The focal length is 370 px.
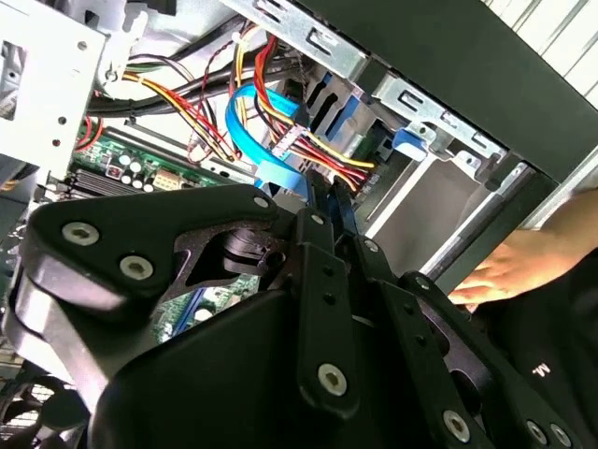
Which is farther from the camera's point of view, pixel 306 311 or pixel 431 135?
pixel 431 135

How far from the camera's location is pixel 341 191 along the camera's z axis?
0.156m

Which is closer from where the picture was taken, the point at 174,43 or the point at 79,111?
the point at 79,111

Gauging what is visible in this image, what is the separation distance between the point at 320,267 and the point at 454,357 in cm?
4.8

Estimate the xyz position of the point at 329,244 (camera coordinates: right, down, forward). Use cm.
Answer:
(1.0, 0.7, 11.3)

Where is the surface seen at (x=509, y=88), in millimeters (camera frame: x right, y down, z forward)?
(93, -59, 160)

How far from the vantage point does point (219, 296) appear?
41.6cm

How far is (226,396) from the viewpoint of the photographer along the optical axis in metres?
0.061

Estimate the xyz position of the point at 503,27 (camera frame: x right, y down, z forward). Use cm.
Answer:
(8.1, -7.7, 14.4)

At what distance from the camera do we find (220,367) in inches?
2.58

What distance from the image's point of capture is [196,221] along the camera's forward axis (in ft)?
0.296

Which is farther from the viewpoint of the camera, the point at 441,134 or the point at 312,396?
the point at 441,134

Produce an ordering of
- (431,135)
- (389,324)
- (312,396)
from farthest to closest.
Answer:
1. (431,135)
2. (389,324)
3. (312,396)

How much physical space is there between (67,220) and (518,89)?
17.7 centimetres

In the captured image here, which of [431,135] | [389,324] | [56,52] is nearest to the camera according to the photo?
[389,324]

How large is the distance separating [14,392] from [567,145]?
45.8cm

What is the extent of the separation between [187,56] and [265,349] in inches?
10.64

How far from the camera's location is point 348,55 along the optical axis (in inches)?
5.66

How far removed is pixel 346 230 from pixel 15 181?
266mm

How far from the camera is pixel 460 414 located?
69 millimetres

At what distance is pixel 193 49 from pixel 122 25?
70 millimetres

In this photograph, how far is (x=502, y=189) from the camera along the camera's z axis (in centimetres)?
20.0

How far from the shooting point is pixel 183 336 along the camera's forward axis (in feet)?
0.226
